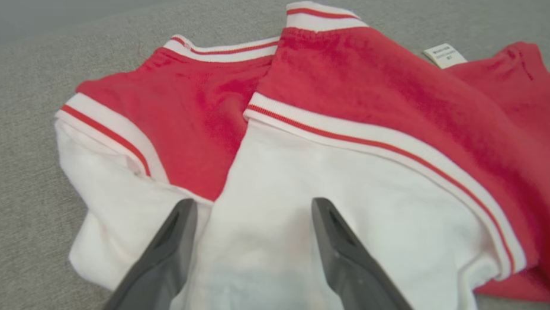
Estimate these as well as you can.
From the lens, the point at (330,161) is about 14.4 cm away.
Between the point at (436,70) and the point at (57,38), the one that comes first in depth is the point at (436,70).
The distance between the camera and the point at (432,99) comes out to 15.8 cm.
